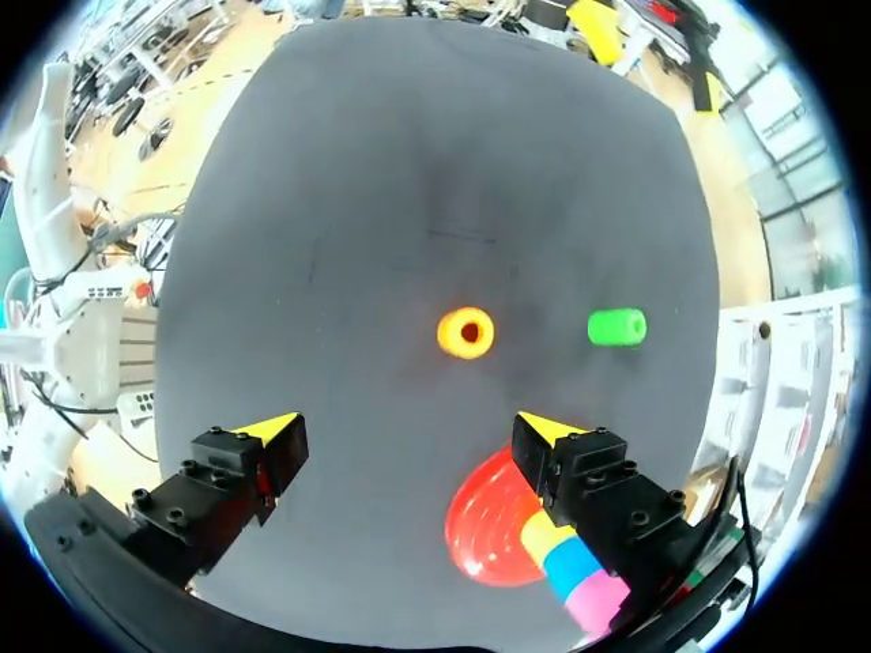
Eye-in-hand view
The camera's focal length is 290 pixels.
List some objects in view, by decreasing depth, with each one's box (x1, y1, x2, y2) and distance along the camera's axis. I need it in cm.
- green cylinder: [588, 307, 646, 347]; 18.5 cm
- yellow cylinder: [437, 307, 495, 361]; 16.8 cm
- yellow cylinder: [520, 510, 577, 567]; 16.4 cm

